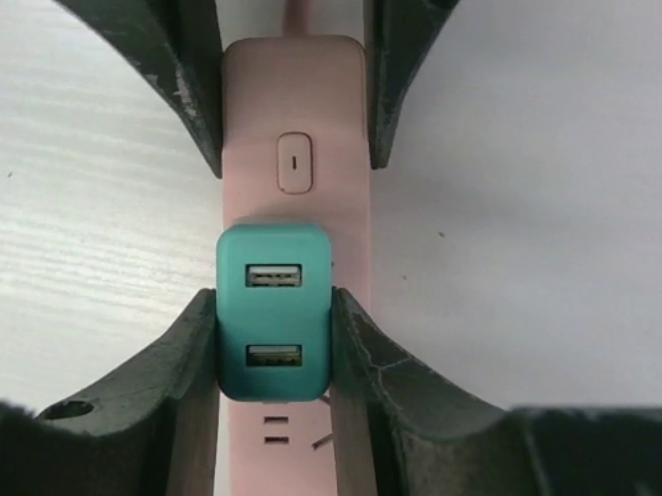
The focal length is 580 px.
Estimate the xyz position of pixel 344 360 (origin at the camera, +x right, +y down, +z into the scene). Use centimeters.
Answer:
(0.2, 2.0, 10.5)

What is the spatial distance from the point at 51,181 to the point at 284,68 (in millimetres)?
98

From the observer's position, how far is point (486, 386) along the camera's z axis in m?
0.220

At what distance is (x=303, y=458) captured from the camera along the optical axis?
177 mm

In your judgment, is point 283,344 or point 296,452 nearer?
point 283,344

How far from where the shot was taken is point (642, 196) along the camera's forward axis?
217 mm

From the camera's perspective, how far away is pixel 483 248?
0.215m

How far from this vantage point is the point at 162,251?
0.206 metres

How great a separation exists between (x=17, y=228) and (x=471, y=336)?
0.565 feet

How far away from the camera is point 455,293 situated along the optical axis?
21.6cm

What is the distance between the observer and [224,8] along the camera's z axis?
7.83 inches

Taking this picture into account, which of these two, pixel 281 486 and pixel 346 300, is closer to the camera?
pixel 346 300

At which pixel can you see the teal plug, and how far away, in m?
(275, 312), 0.126 m

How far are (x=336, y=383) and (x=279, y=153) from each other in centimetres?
8.8

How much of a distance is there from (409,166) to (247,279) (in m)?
0.102

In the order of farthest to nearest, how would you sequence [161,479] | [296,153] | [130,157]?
[130,157] → [296,153] → [161,479]

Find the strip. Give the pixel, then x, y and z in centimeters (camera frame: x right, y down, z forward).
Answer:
[295, 100], at (-1.1, -4.4, 17.0)

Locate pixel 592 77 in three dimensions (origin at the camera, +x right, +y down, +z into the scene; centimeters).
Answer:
(9.3, -6.1, 21.1)

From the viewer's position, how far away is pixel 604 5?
0.683 feet
